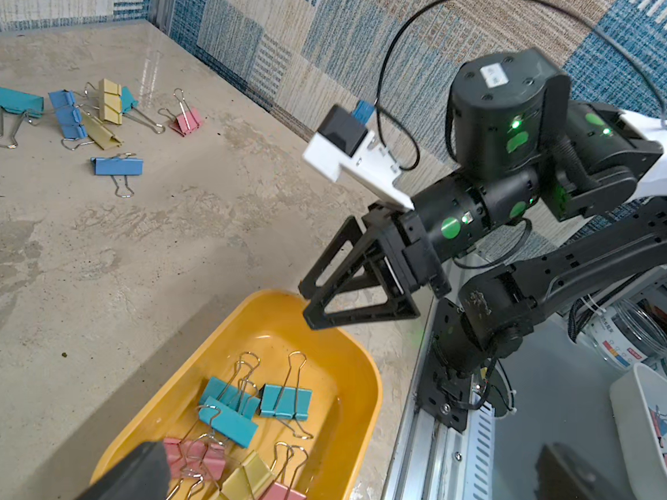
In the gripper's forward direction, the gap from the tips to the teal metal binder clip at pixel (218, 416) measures 16.7 cm.
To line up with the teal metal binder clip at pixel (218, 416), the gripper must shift left.
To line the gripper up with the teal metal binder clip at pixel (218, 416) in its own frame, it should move 11.6 cm left and 18.4 cm down.
